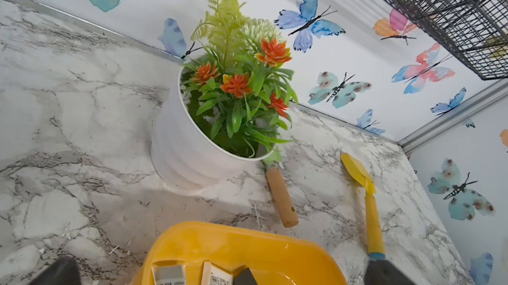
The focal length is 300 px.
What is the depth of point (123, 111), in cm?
38.7
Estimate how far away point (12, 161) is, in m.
0.283
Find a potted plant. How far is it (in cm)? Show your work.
Location: (222, 117)
Edges: (179, 72), (288, 115)
Span in the image = √((288 − 179)² + (115 − 72)²) = 117 px
Real span ≈ 12.0 cm
Depth = focal length × real span / span in the image = 300 × 12.0 / 117 = 30.8 cm
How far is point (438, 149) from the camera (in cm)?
81.6
